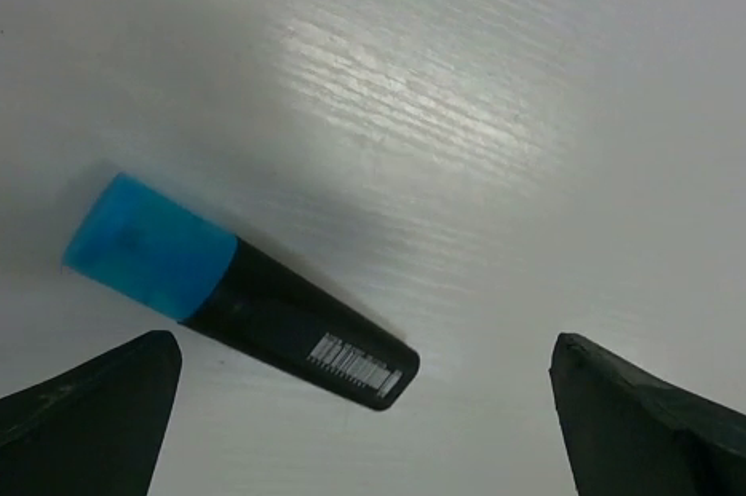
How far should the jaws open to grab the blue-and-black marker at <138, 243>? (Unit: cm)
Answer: about 2.5cm
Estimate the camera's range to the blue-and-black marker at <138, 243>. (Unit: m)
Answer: about 0.146m
